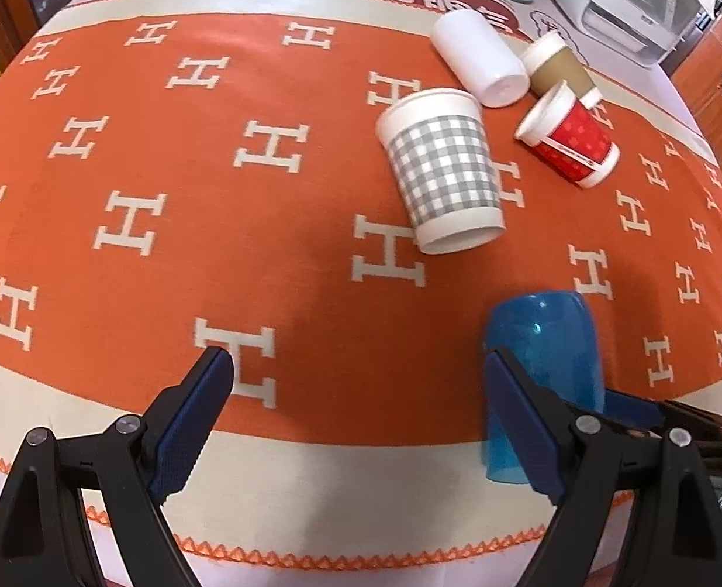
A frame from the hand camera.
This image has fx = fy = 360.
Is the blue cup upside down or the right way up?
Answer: Upside down
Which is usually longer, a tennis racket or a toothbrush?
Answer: A tennis racket is usually longer than a toothbrush.
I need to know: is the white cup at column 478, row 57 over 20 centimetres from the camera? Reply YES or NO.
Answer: YES
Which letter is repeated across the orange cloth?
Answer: The letter H
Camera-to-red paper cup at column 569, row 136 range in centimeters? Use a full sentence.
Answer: Along the camera's viewing axis, the red paper cup at column 569, row 136 is 27.2 centimetres out.
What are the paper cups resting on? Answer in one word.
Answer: Tablecloth
